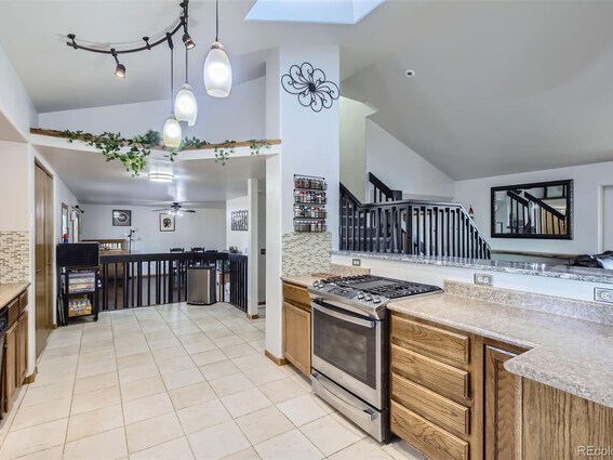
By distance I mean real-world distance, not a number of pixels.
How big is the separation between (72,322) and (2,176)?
2784mm

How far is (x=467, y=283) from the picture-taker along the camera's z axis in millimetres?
2255

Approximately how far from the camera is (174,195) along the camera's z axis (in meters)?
6.81

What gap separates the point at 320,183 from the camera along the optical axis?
11.3ft

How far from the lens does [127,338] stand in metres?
3.99

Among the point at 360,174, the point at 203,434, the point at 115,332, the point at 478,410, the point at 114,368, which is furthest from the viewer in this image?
the point at 360,174

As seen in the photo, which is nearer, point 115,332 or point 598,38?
point 598,38

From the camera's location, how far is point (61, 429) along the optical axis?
218 cm

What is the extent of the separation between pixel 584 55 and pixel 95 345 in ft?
20.4

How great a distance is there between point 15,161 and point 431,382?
3.71 m

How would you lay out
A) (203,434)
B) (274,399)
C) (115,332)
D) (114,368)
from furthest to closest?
(115,332), (114,368), (274,399), (203,434)

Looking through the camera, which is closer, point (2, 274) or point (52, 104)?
point (2, 274)

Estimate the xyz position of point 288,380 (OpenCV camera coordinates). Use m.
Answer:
(-0.17, 1.39, 2.94)

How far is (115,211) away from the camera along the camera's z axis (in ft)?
30.5

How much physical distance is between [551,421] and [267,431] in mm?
1701

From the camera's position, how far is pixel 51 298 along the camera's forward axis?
4200 millimetres

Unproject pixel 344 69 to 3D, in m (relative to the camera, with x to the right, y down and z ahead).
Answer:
(0.48, -2.05, 4.09)

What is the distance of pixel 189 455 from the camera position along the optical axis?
6.41 ft

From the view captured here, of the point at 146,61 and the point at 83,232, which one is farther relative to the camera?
the point at 83,232

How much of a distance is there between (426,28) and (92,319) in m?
5.78

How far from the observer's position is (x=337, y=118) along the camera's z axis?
143 inches

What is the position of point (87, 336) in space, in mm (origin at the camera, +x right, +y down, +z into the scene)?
(-2830, 1366, 4069)

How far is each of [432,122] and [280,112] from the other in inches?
112
